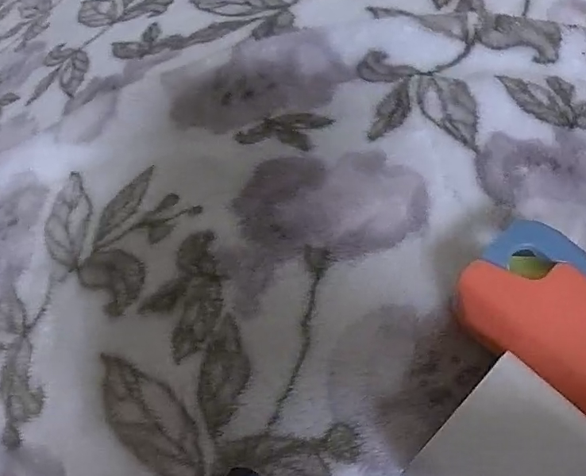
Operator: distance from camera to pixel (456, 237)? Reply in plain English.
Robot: The depth of pixel (456, 237) is 14.9cm.
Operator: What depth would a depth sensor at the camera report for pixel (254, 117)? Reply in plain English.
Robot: In camera coordinates, pixel (254, 117) has a depth of 19.3cm.
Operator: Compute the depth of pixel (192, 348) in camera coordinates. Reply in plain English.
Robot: The distance from the camera to pixel (192, 348) comes out to 15.3cm.
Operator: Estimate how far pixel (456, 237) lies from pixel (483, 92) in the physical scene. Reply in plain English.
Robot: Straight-line distance, pixel (483, 92) to pixel (456, 237): 6.6cm.
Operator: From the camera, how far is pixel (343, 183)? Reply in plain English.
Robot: From the viewpoint of this photo, pixel (343, 183) is 16.8cm away.
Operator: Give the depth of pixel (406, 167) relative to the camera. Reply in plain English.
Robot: Pixel (406, 167) has a depth from the camera of 16.6cm.
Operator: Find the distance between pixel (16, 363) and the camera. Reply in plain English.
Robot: The camera depth at pixel (16, 363) is 17.1cm.
